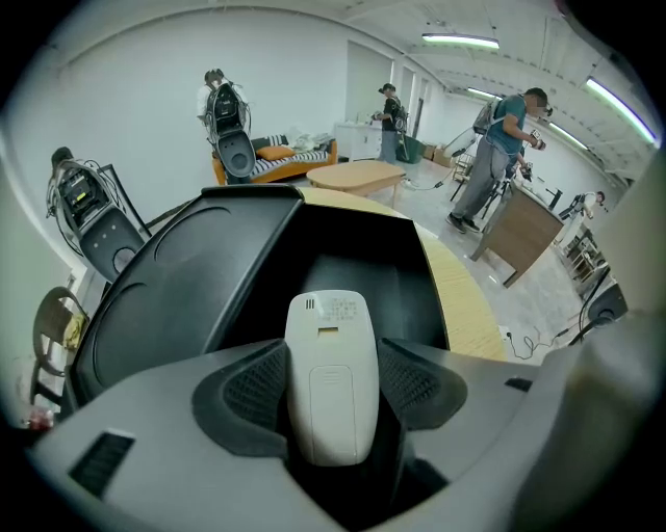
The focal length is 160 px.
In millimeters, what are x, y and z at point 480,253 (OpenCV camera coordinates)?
(1439, -114, 1211)

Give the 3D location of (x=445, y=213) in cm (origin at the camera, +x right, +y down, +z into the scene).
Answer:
(161.0, -73.3, 191.5)

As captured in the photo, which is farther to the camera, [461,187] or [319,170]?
[461,187]

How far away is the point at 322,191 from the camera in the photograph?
0.320 metres

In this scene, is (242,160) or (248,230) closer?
(248,230)

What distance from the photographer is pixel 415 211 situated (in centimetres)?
186.3

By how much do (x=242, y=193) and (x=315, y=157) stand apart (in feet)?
8.261

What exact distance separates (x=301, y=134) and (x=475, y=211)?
2.770 metres

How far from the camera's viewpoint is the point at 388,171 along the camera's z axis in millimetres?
1353

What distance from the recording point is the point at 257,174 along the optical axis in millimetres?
1727

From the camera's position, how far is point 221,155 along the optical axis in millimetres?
1173

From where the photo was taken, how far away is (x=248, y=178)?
1.582m

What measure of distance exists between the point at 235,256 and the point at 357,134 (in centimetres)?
341.8

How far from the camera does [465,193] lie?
1434 mm

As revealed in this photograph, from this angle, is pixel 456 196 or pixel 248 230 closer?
pixel 248 230

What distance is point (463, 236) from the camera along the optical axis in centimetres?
157.2

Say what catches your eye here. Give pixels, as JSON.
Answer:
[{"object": "black container", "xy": [359, 255]}, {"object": "white remote control", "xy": [331, 344]}]

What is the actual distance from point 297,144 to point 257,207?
8.966 ft
